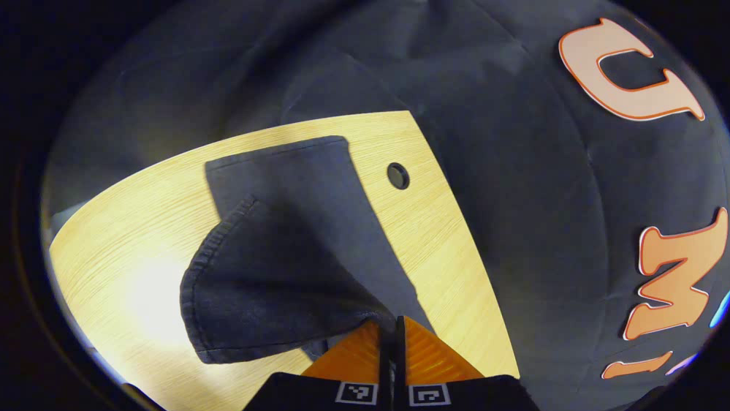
Query: What depth would a depth sensor at the camera report for the spot at (497,200) in meters?
Result: 0.53
Query: Depth of the spot at (463,167) minus depth of the spot at (402,148) in meters?
Result: 0.10
Query: Find the depth of the spot at (495,243). Measure in meters.
Result: 0.56
Query: What's the distance from my viewpoint to the spot at (354,142) in meters?
Result: 0.42
Query: Find the distance between the spot at (272,72) and the spot at (402,148). Measure in meters.
Result: 0.45
